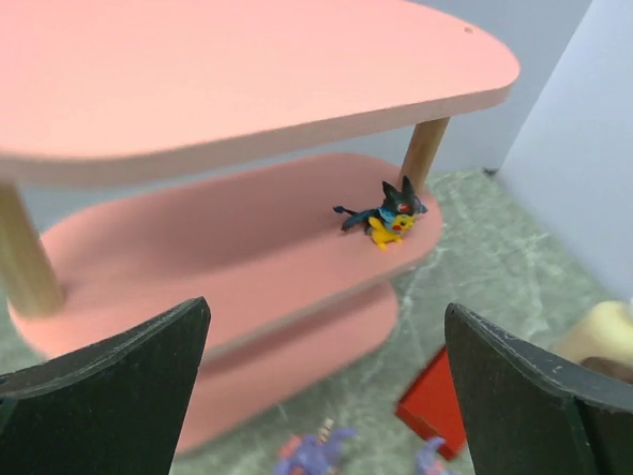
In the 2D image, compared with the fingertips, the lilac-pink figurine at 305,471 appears lower.
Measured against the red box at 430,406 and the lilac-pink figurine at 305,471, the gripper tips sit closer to the lilac-pink figurine.
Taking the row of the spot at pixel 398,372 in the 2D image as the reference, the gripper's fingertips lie above it.
